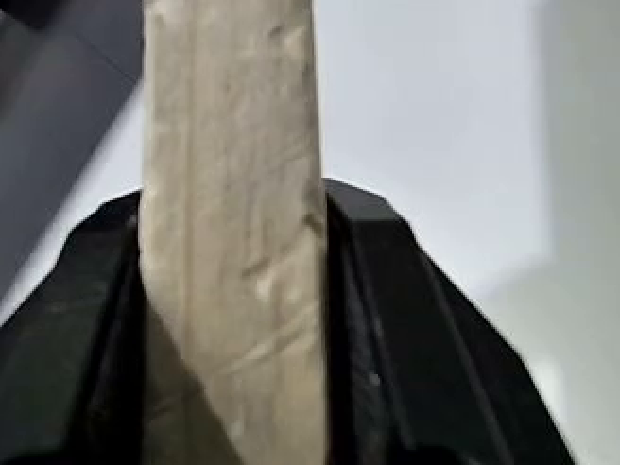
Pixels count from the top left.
Which of the leg at (225,144) and the point at (505,59) is at the greater distance from the camera?
A. the point at (505,59) B. the leg at (225,144)
=> A.
Which object, the point at (586,125) or the point at (462,112), has more distance to the camera?
A. the point at (586,125) B. the point at (462,112)
=> B.
Depth to the point at (558,14), please.
A. 55 millimeters B. 510 millimeters C. 243 millimeters D. 115 millimeters
=> C.
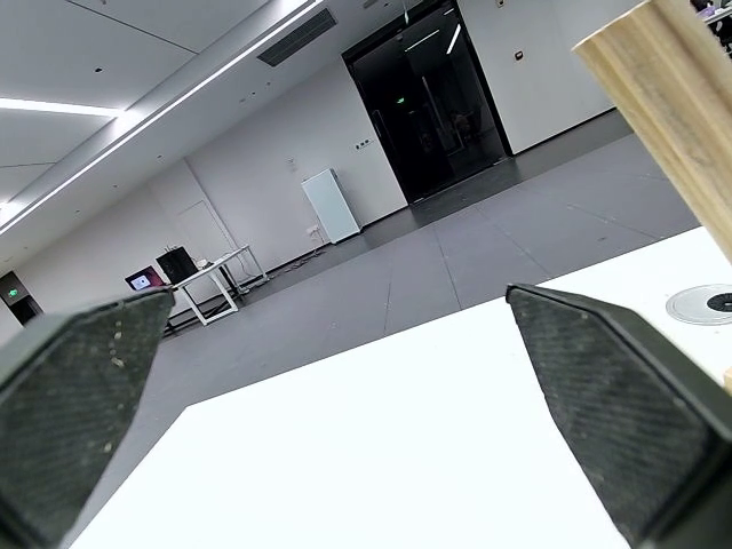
Which of the point at (517,508) and the point at (599,453) is at the greater distance from the camera?
A. the point at (599,453) B. the point at (517,508)
=> B.
Which object, the point at (262,483) or the point at (24,528), has more distance to the camera?
A. the point at (24,528) B. the point at (262,483)
=> B.
Depth to the point at (227,398), please.
A. 700 millimeters B. 990 millimeters
=> A.
